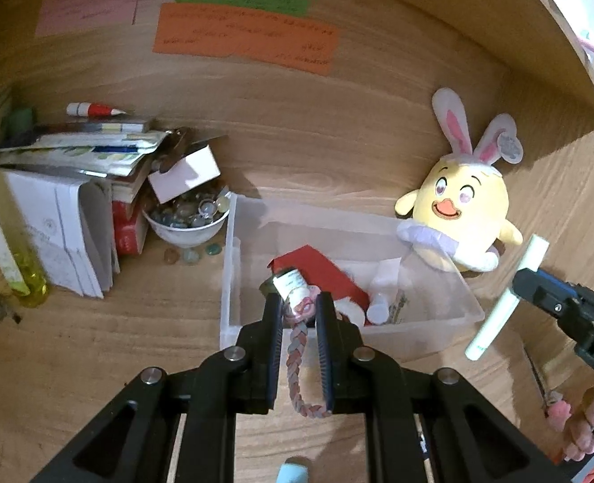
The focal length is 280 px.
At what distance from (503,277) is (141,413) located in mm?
492

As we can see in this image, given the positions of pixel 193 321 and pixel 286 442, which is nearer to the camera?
pixel 286 442

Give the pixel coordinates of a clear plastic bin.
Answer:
[435, 328]

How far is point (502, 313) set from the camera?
0.151 metres

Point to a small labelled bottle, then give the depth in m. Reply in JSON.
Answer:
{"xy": [288, 281], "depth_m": 0.239}

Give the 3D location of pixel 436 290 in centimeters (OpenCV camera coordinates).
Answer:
(17.5, 6.3, 31.0)

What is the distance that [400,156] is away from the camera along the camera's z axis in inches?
15.50

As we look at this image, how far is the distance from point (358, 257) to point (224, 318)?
238mm

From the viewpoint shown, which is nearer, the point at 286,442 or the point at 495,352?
the point at 286,442

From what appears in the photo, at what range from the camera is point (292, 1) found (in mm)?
218

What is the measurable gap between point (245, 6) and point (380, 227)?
12.37 inches

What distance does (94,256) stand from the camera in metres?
0.199

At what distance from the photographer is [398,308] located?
11.21 inches

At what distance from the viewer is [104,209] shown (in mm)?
207

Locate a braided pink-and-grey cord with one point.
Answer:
[294, 368]

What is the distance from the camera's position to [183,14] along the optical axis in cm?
20.1

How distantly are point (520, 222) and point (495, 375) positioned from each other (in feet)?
0.784

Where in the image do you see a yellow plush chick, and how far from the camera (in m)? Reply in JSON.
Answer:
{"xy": [457, 207], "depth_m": 0.329}

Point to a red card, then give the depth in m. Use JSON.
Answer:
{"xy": [323, 267], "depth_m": 0.299}

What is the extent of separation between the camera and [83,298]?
0.219 meters

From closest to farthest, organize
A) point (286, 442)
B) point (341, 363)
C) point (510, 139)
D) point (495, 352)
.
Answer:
point (341, 363)
point (286, 442)
point (495, 352)
point (510, 139)

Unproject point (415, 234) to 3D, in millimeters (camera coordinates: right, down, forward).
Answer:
(165, -9, 358)
